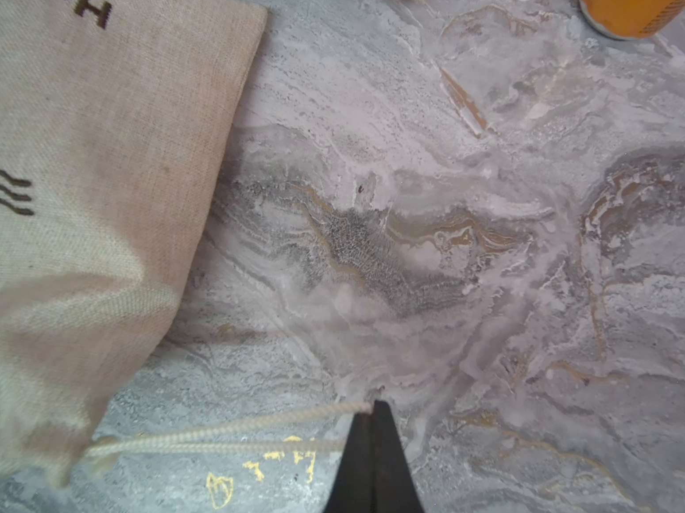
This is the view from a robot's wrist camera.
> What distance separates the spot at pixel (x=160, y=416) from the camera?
16.7 cm.
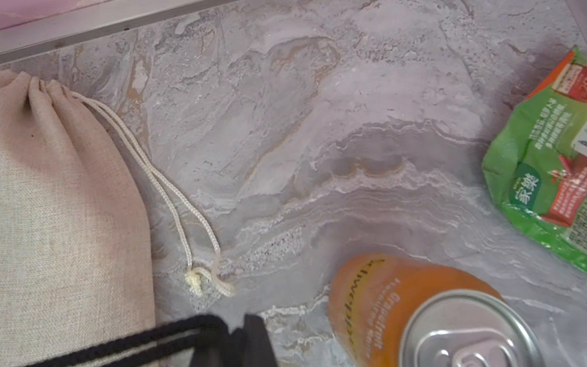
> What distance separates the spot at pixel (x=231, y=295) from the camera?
26.8 cm.
